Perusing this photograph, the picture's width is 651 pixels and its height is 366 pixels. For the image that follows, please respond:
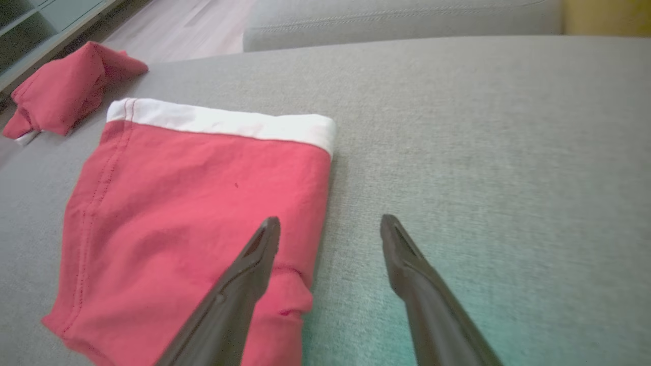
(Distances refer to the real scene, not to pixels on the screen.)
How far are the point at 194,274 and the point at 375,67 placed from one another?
9.17 inches

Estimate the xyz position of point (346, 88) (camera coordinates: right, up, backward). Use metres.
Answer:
(0.019, 0.105, -0.227)

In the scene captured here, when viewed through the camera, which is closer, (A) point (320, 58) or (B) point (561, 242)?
(B) point (561, 242)

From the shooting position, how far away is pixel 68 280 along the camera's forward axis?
134 millimetres

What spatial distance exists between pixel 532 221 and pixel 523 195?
0.02 meters

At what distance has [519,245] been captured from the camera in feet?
0.42

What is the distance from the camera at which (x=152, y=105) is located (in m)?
0.16

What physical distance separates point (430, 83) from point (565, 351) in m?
0.20

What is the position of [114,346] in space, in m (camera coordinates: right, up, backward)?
(-0.104, -0.070, -0.118)

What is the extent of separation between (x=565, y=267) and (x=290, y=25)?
0.51 meters

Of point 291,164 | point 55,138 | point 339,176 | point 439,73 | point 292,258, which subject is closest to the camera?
point 292,258

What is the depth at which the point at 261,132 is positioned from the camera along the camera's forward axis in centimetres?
15.6

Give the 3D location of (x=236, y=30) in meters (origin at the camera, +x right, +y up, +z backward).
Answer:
(-0.469, 0.909, -1.289)

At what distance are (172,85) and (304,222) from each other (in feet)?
1.00

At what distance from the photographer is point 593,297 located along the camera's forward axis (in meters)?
0.11

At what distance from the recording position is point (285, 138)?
15.4 cm

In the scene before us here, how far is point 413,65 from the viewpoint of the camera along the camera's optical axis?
23.1 centimetres

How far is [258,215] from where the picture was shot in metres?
0.13

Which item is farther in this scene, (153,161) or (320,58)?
(320,58)

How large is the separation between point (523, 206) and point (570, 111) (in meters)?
0.09

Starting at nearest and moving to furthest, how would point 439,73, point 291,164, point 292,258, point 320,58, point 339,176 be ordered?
1. point 292,258
2. point 291,164
3. point 339,176
4. point 439,73
5. point 320,58

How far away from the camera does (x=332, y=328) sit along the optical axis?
128mm

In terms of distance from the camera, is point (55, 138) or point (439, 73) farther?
point (55, 138)
